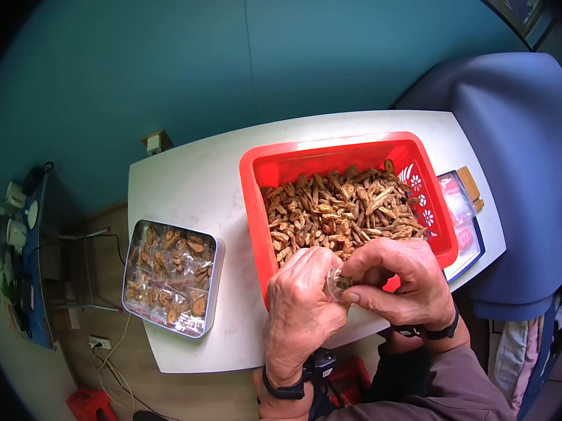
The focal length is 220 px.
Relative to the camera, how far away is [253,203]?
0.269 m

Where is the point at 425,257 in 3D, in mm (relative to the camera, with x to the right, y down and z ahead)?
(115, 38, 141)

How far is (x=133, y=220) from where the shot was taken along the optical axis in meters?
0.399

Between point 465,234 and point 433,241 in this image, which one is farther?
point 465,234

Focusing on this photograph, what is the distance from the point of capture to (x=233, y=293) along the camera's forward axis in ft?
1.205

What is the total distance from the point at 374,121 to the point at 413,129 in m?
0.118

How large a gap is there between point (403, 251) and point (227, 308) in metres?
0.324

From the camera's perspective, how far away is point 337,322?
0.178 meters

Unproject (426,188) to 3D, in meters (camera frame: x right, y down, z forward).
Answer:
(0.239, -0.037, 0.295)

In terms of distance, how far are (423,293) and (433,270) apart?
2.3 cm

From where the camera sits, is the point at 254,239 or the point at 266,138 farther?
the point at 266,138

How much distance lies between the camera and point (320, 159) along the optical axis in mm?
315

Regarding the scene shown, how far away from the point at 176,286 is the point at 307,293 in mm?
281

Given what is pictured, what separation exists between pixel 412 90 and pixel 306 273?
29.36 inches

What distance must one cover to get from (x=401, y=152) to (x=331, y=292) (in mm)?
295

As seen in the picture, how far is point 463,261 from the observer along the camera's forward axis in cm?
36.5

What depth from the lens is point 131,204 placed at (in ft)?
1.351

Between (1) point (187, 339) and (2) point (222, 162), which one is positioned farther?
(2) point (222, 162)

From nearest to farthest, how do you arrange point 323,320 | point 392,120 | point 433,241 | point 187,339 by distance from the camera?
point 323,320 < point 433,241 < point 187,339 < point 392,120

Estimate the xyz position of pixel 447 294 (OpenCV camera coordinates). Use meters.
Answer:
(0.157, 0.080, 0.147)

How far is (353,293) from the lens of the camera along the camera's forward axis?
0.174 metres

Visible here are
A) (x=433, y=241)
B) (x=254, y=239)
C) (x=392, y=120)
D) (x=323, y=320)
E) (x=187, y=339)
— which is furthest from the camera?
(x=392, y=120)

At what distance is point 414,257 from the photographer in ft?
0.465
